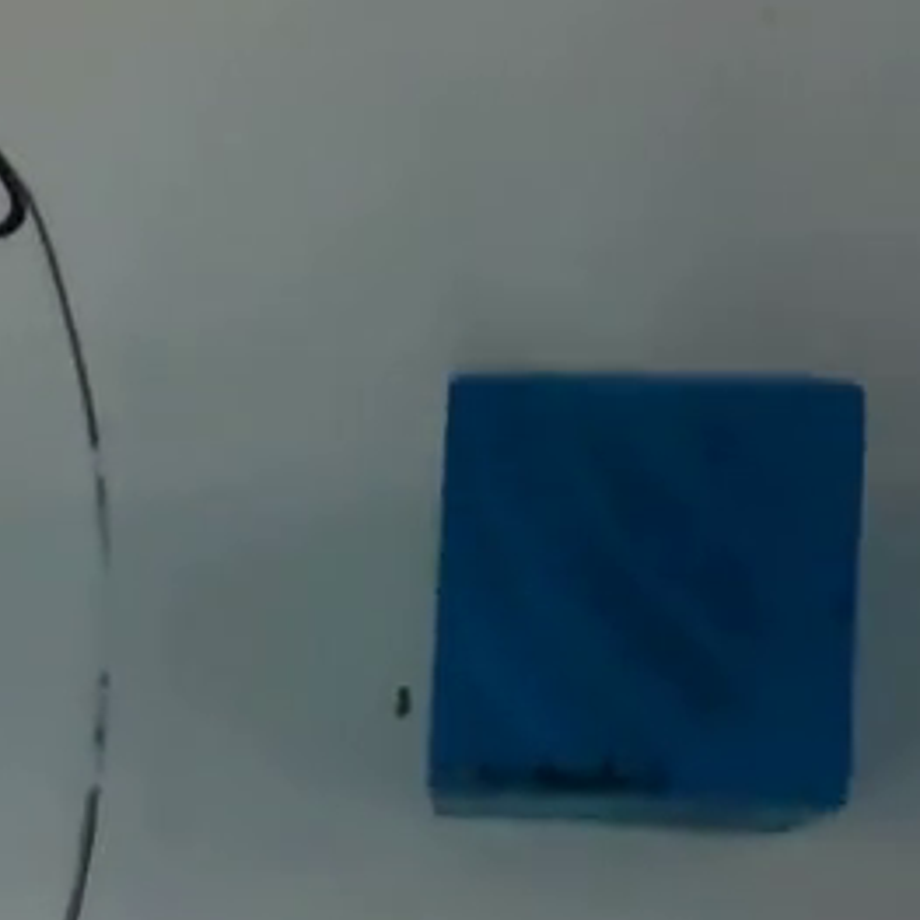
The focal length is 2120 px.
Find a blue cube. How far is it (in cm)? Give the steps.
Location: (648, 533)
Edge pixels: (437, 589), (856, 606)
Apparent size = √((856 − 437)² + (606 − 589)²) = 419 px
Real size ≈ 4.8 cm
Distance from the camera = focal length × real size ÷ apparent size = 2120 × 4.8 ÷ 419 = 24.3 cm
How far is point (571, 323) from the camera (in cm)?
30.5
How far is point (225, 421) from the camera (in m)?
0.307
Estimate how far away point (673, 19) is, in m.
0.311
